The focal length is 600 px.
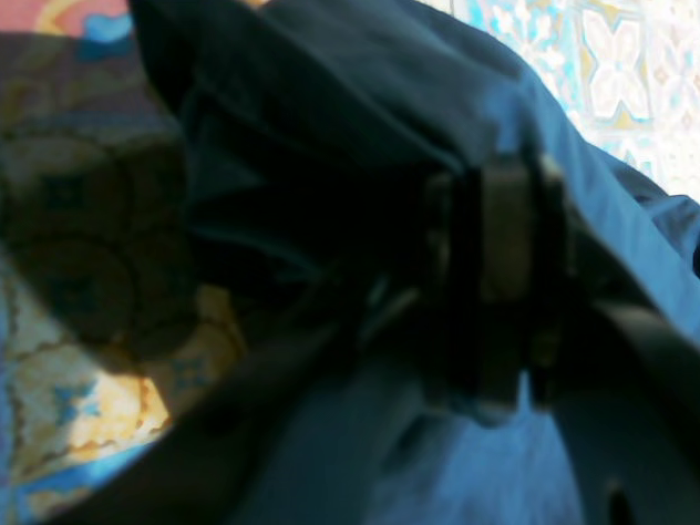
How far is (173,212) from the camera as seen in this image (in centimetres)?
19.9

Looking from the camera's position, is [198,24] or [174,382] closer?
[198,24]

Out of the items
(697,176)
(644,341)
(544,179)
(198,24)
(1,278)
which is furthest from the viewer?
(697,176)

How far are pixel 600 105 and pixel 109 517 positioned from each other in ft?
1.106

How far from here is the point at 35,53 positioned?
0.185 metres

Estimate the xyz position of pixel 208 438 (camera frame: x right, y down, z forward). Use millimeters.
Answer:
(-14, 18, 68)

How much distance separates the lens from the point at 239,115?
138 millimetres

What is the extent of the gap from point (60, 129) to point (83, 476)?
0.094 meters

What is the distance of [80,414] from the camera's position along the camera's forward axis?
0.603ft

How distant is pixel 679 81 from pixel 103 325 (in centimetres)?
39.1

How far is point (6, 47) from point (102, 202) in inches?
1.82

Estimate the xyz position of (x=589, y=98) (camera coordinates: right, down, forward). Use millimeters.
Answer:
(138, -95, 324)

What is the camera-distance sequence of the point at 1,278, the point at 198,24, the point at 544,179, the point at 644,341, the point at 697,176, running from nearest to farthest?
the point at 644,341
the point at 544,179
the point at 198,24
the point at 1,278
the point at 697,176

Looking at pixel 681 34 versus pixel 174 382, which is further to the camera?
pixel 681 34

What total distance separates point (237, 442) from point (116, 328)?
134 mm

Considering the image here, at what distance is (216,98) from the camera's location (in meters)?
0.140

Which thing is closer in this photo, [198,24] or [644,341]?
[644,341]

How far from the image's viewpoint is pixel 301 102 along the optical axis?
130 millimetres

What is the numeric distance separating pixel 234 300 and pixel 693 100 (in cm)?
37.3

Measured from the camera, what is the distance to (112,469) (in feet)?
0.612

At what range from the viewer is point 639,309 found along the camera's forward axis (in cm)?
7.5

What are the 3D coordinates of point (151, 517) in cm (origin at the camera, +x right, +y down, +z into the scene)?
(-1.7, 2.2, 5.9)

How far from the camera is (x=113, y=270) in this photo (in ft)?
0.625
